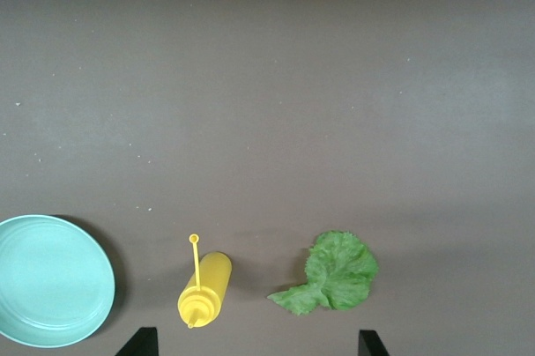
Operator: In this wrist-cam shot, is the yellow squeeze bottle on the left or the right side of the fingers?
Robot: left
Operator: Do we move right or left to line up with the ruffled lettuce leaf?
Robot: right
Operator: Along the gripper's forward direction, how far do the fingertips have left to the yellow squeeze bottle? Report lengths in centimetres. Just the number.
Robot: 21.3
